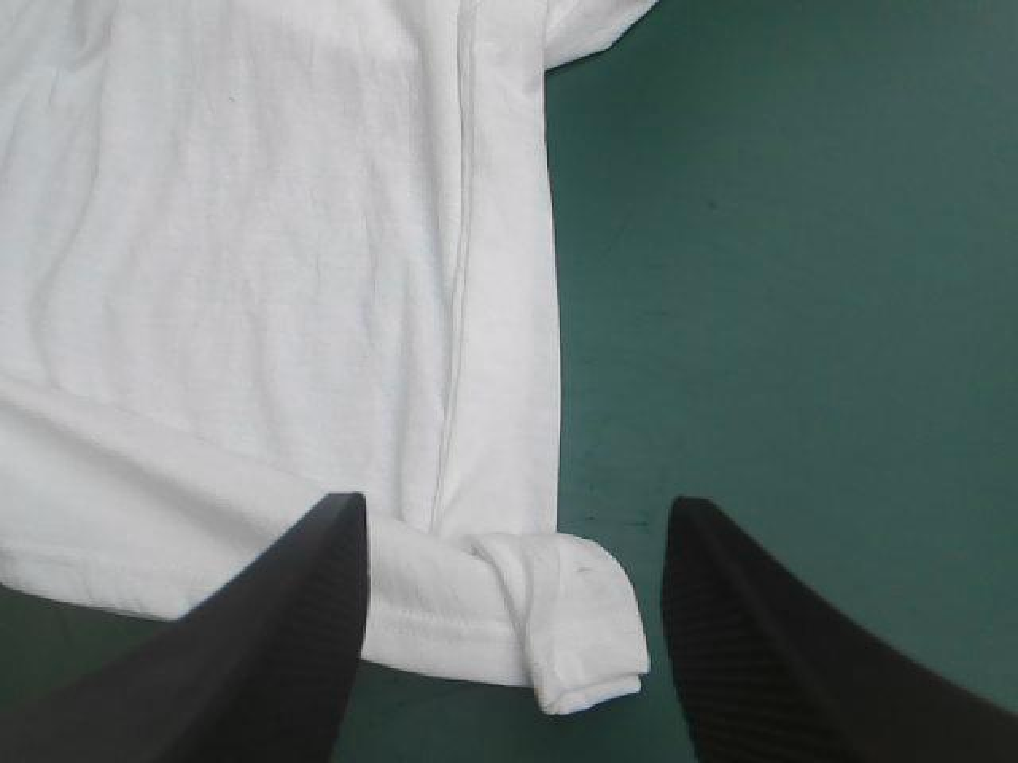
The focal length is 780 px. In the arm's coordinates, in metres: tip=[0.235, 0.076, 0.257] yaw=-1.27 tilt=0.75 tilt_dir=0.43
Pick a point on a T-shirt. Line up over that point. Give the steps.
T-shirt: at (256, 272)
Where the gripper would land: (558, 613)
Error right in the picture ~ -0.131 m
Error up in the picture ~ 0.139 m
Picture right, in the arm's axes = (cos(yaw), sin(yaw)) = (cos(-1.27), sin(-1.27)) = (0.296, -0.955)
Picture up, in the arm's axes = (-sin(yaw), cos(yaw)) = (0.955, 0.296)
Move = error right * picture right + error up * picture up = -0.131 * (0.296, -0.955) + 0.139 * (0.955, 0.296) = (0.094, 0.166) m
New position = tip + move = (0.235, 0.076) + (0.094, 0.166) = (0.329, 0.242) m
Distance to move = sqrt(0.094**2 + 0.166**2) = 0.191 m
Already lined up (within 0.02 m)? 0.191 >= 0.02, so no
